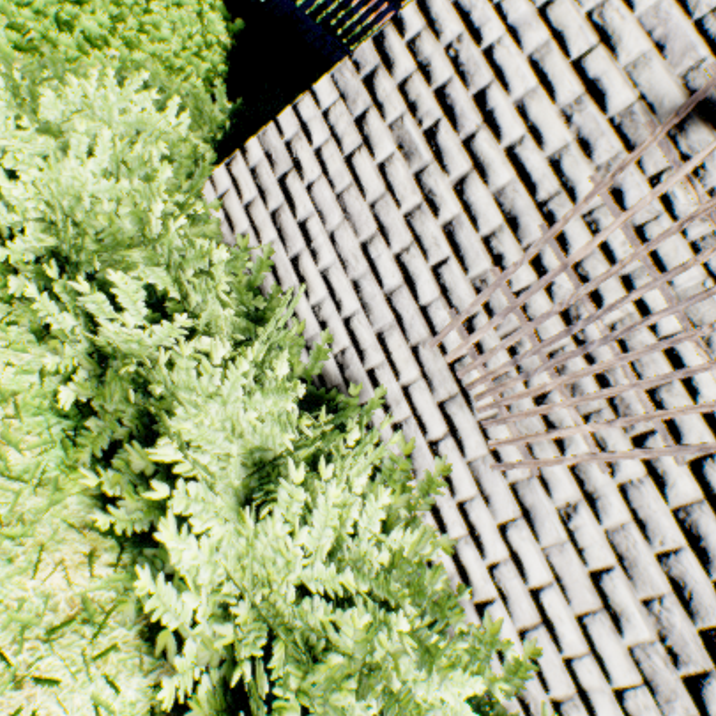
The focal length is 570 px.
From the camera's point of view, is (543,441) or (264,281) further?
(264,281)

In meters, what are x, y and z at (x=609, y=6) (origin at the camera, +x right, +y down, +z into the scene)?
(0.89, -1.26, 1.99)

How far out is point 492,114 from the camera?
219cm

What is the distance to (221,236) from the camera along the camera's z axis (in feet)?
9.25

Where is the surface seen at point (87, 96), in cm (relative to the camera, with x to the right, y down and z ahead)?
(-131, -127, 256)

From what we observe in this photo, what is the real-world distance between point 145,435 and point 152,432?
1.4 inches

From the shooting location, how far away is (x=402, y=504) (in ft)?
7.30

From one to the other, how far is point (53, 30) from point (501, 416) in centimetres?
364

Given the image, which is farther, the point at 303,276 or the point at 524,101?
the point at 303,276

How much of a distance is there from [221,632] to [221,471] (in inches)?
19.6

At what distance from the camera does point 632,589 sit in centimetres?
212

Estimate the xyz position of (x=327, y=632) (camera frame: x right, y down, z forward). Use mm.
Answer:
(-103, 850, 1842)

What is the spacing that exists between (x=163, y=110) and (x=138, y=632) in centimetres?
264

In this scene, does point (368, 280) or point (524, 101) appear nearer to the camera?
point (524, 101)

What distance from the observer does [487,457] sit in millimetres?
2305

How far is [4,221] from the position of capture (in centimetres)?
216

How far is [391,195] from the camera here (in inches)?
94.6

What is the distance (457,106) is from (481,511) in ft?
5.33

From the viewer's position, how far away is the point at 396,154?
2.38 metres

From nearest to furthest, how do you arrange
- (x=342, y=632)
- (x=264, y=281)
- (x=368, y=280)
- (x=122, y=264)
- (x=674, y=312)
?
1. (x=342, y=632)
2. (x=674, y=312)
3. (x=122, y=264)
4. (x=368, y=280)
5. (x=264, y=281)

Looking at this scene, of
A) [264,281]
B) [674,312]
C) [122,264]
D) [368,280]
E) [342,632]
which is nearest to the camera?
[342,632]

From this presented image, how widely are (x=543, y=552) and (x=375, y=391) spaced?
2.84 ft

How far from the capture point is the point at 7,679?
178 centimetres
